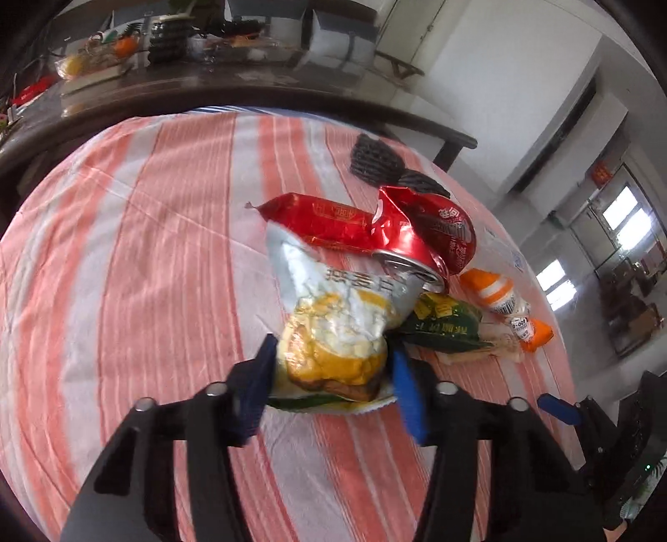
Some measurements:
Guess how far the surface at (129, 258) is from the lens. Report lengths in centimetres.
12.2 cm.

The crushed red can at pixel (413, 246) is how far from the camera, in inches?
5.3 in.

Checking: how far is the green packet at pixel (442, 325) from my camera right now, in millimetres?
137 mm.

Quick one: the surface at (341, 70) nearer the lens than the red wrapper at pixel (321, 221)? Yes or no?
No.

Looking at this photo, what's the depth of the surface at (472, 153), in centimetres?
200.6 cm.

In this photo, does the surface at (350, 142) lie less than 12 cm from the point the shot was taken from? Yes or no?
No.

